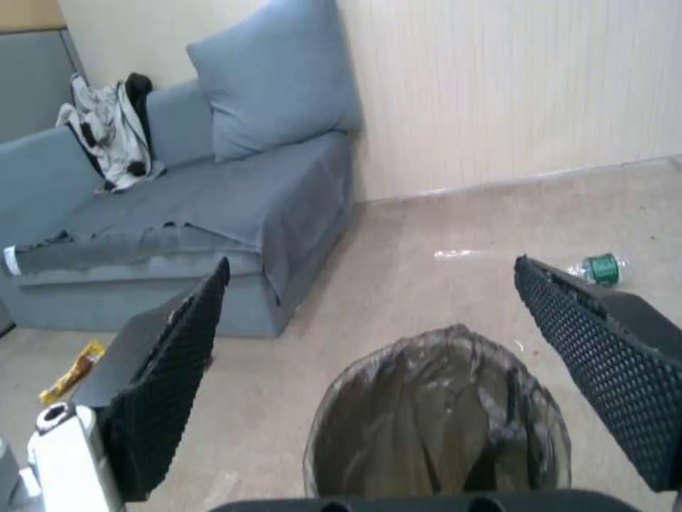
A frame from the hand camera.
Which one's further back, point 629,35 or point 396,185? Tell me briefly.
Point 396,185 is deeper.

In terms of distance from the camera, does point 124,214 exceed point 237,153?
No.

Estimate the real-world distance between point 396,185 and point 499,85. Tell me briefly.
Roughly 0.52 meters.

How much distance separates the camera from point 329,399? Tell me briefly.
The camera is 0.44 meters from point 329,399.

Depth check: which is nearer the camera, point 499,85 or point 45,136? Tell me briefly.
Point 499,85.

